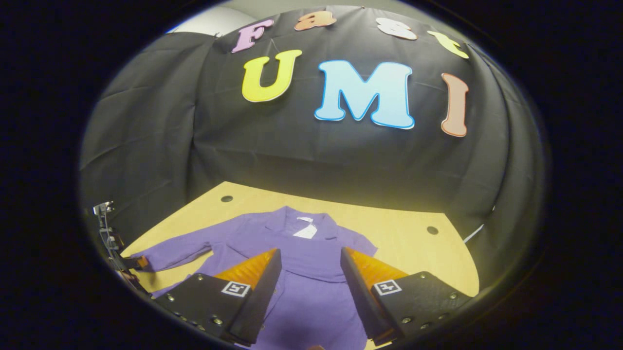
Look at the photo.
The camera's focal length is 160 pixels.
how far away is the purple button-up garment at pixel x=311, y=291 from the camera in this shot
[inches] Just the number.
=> 9.4
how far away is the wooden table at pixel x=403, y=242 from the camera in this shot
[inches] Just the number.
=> 15.2
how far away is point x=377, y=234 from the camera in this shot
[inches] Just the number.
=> 17.0
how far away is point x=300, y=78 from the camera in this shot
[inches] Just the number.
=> 19.8
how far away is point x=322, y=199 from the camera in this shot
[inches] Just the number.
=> 25.4
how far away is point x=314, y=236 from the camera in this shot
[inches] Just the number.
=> 16.7
